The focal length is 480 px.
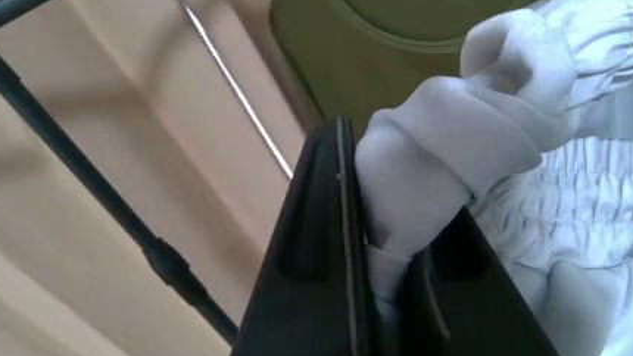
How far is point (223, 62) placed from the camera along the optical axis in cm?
60.1

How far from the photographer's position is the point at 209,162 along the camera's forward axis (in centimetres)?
66.0

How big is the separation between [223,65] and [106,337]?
0.496 m

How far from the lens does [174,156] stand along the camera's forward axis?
2.126 ft

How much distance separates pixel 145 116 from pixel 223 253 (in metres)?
0.264

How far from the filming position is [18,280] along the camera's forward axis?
69.0cm

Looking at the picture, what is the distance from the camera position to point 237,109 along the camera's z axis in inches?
25.17

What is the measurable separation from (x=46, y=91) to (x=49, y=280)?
0.289 metres

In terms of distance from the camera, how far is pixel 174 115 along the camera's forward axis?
0.609 m

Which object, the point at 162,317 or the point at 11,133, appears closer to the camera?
the point at 11,133

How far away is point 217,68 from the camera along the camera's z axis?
1.963ft

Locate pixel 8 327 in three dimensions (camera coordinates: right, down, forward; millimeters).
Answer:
(-455, 220, 728)

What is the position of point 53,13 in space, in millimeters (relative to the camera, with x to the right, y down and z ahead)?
(-285, -179, 520)

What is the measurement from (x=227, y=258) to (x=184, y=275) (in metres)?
0.208

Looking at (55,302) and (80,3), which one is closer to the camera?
(80,3)

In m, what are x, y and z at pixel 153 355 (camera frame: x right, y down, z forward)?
(-0.277, 0.303, 0.841)

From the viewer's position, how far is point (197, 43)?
1.863ft

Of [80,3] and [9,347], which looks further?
[9,347]

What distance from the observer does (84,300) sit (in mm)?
739

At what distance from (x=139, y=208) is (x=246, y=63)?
25.7cm

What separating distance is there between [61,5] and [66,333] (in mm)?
509
